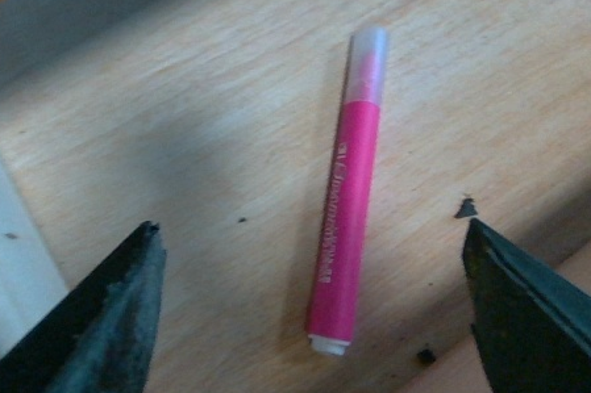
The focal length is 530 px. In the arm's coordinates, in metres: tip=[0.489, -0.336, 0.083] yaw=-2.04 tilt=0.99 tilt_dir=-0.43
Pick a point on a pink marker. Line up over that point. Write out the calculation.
Pink marker: at (345, 199)
Going straight down, the gripper lands at: (289, 318)
Offset right in the picture ≈ 0.022 m
Offset up in the picture ≈ 0.044 m
Picture right, in the arm's axes = (cos(yaw), sin(yaw)) = (cos(-2.04), sin(-2.04)) = (-0.452, -0.892)
Picture up, in the arm's axes = (-sin(yaw), cos(yaw)) = (0.892, -0.452)
Move = offset right * picture right + offset up * picture up = 0.022 * (-0.452, -0.892) + 0.044 * (0.892, -0.452) = (0.029, -0.040) m
Target = tip + move = (0.489, -0.336) + (0.029, -0.040) = (0.518, -0.376) m
Distance to move = sqrt(0.029^2 + (-0.040)^2) = 0.049 m
Lined up before the move (within 0.02 m)? 0.049 >= 0.02, so no
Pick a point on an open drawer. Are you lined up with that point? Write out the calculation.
Open drawer: at (162, 121)
Going straight down, the gripper lands at: (289, 318)
Offset right in the picture ≈ -0.054 m
Offset up in the picture ≈ 0.079 m
Picture right, in the arm's axes = (cos(yaw), sin(yaw)) = (cos(-2.04), sin(-2.04)) = (-0.452, -0.892)
Picture up, in the arm's axes = (-sin(yaw), cos(yaw)) = (0.892, -0.452)
Move = offset right * picture right + offset up * picture up = -0.054 * (-0.452, -0.892) + 0.079 * (0.892, -0.452) = (0.095, 0.012) m
Target = tip + move = (0.489, -0.336) + (0.095, 0.012) = (0.584, -0.324) m
Distance to move = sqrt(0.095^2 + 0.012^2) = 0.096 m
Lined up (within 0.02 m)? 0.096 >= 0.02, so no
